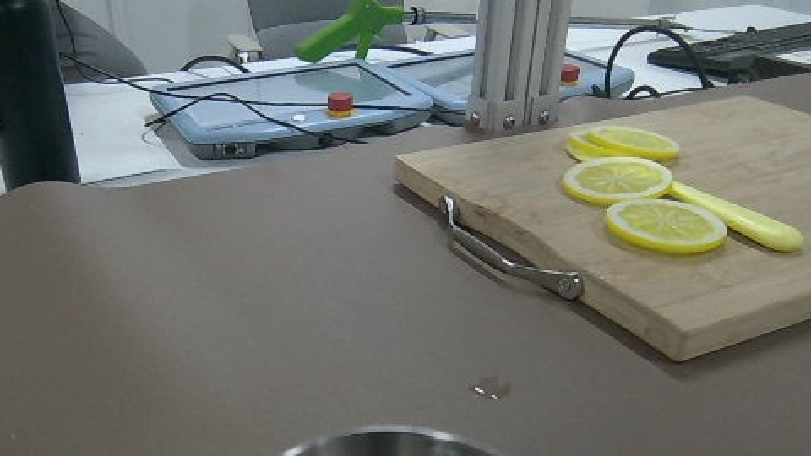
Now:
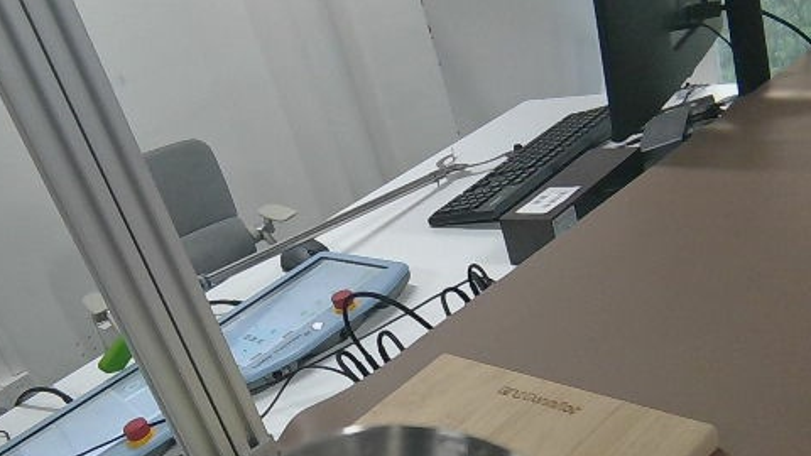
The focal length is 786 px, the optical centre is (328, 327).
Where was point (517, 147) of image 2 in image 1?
[751, 29]
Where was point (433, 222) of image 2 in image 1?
[652, 58]
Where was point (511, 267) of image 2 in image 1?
hidden
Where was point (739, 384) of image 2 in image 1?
out of view
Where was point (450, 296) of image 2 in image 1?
hidden
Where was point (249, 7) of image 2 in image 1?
out of view
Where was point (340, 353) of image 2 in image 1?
hidden
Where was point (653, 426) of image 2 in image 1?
out of view
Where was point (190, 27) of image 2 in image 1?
out of view
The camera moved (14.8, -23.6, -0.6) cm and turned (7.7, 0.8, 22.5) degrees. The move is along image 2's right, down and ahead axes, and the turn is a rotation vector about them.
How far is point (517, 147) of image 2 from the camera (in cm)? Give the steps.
In image 1: (751, 29)
Lens distortion: small
Corrected for the turn = (751, 29) rotated by (-7.7, -0.8, -22.5) degrees = (598, 17)
Shift in y = 17 - 147 = -130 px
Pixels from centre = 17 - 327 = -310 px
Depth = (focal length * move down - pixels from centre * move ahead) / shift = (786 * (-23.6) - (-310) * (-0.6)) / (-130) = (-18549.6 - 186) / (-130) = -18735.6 / (-130) = 144.1 cm
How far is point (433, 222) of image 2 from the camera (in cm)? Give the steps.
In image 1: (652, 58)
Lens distortion: small
Corrected for the turn = (652, 58) rotated by (-7.7, -0.8, -22.5) degrees = (524, 75)
Shift in y = 75 - 222 = -147 px
Pixels from centre = 75 - 327 = -252 px
Depth = (focal length * move down - pixels from centre * move ahead) / shift = (786 * (-23.6) - (-252) * (-0.6)) / (-147) = (-18549.6 - 151.2) / (-147) = -18700.8 / (-147) = 127.2 cm
